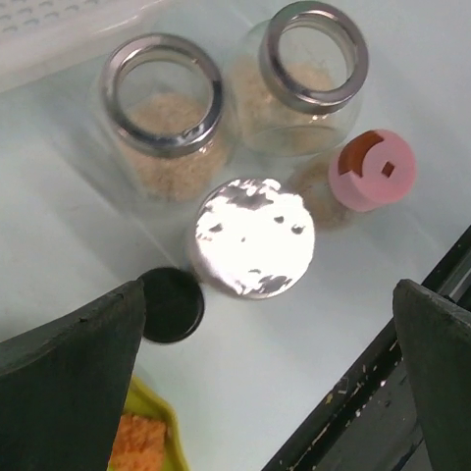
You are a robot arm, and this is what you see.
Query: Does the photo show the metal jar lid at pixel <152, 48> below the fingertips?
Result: Nope.
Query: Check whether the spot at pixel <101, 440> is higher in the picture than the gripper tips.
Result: Nope.
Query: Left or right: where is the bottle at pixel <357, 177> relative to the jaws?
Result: Right.
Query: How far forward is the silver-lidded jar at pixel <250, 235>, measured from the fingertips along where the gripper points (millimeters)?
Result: Around 42 millimeters.
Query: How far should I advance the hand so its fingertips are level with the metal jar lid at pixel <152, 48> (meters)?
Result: Around 0.149 meters.
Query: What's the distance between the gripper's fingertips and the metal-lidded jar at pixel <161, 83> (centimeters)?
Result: Around 15.2 centimeters.
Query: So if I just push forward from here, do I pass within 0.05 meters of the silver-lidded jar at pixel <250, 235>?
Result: Yep.
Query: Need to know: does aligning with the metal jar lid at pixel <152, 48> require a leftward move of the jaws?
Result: Yep.
